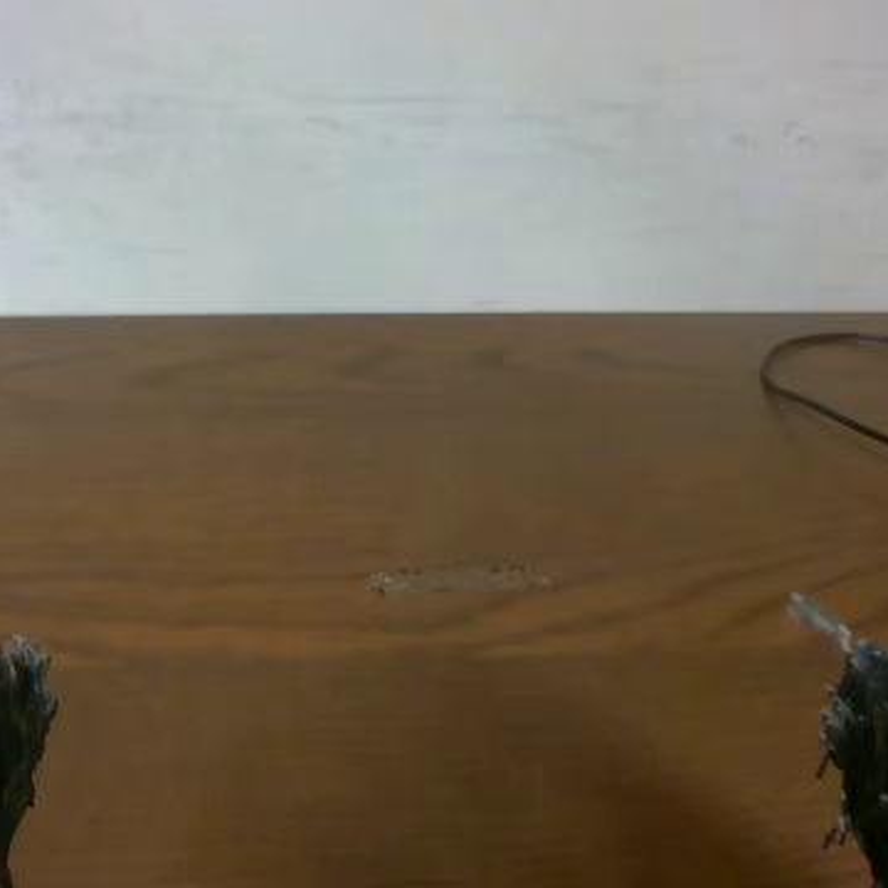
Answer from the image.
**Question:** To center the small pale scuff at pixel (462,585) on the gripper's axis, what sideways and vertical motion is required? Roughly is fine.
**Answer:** It's 19 mm right and 137 mm down in the gripper's frame.

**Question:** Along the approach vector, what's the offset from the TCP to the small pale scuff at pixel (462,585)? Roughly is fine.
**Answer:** Still 228 mm.

